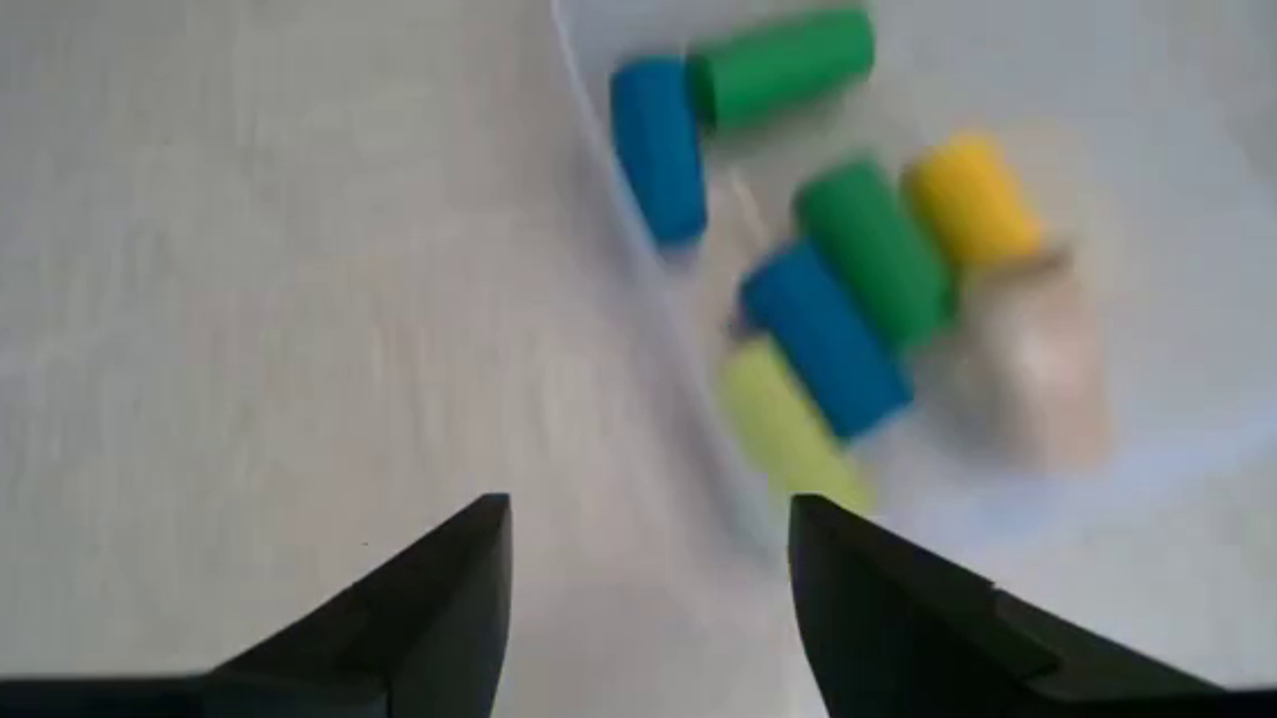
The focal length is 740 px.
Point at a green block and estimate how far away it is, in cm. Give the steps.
Position in the image: (760, 71)
Endpoints: (690, 94), (872, 37)
Span in pixels = √((872 - 690)² + (94 - 37)²) = 191 px
True span ≈ 6.5 cm
Depth = focal length · true span / span in pixels = 740 · 6.5 / 191 = 25.2 cm
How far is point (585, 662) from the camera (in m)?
0.234
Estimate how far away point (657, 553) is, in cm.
24.1
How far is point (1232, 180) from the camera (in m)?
0.269
